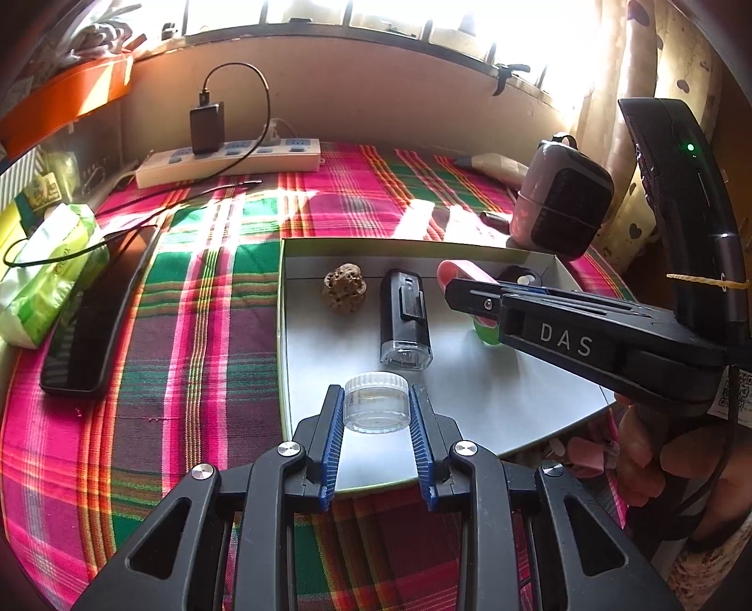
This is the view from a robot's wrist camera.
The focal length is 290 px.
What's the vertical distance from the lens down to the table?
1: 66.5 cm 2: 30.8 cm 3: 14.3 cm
3
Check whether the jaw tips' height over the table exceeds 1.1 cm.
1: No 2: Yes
2
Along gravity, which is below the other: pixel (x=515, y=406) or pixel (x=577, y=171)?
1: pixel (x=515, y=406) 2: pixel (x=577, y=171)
1
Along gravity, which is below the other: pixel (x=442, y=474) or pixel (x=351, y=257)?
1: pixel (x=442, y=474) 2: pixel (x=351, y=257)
2
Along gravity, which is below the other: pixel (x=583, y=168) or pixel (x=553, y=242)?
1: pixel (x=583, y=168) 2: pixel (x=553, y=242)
2
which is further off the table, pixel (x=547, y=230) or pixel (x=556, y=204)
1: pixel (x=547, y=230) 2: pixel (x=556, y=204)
2
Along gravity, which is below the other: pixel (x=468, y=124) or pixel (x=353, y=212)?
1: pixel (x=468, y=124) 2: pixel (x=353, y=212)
2
